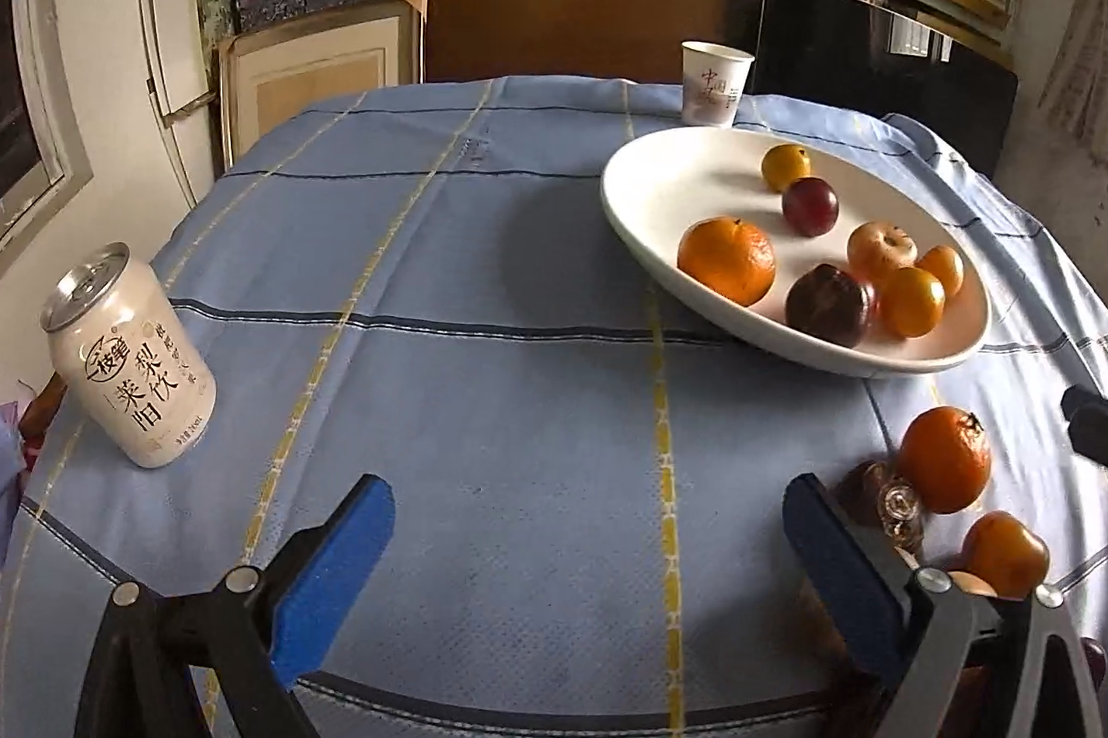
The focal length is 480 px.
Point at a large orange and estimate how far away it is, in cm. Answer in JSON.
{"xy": [725, 259], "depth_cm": 20.0}
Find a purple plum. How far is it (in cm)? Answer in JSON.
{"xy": [810, 207], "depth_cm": 27.1}
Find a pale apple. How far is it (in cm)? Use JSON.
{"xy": [880, 248], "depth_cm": 23.3}
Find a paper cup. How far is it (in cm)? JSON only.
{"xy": [716, 82], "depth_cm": 39.4}
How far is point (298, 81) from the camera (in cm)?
96.6
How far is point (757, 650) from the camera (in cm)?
12.9
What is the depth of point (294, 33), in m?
0.912
